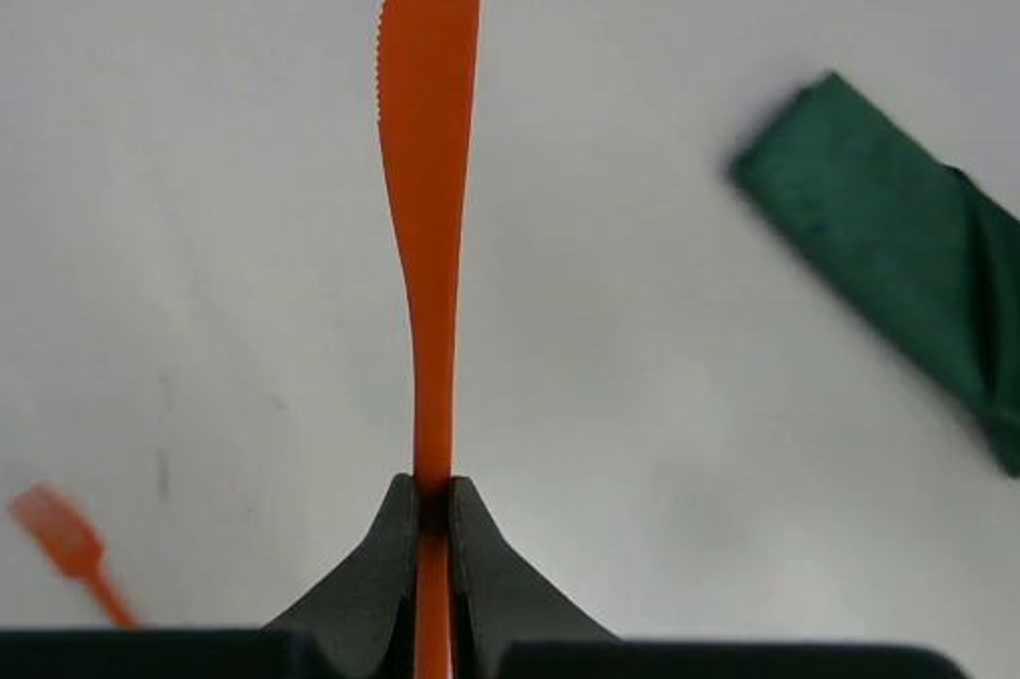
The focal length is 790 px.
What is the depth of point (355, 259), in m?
0.42
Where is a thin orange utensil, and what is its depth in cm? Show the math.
Location: (43, 511)
Edge pixels: (64, 572), (101, 539)
Size in pixels = √((101 − 64)² + (572 − 539)²) = 50 px
Actual size ≈ 2.3 cm
Distance = focal length × actual size / size in pixels = 790 × 2.3 / 50 = 36.3 cm
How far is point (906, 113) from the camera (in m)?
0.47
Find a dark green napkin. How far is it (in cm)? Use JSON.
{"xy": [974, 297], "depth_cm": 43.5}
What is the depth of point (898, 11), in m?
0.48
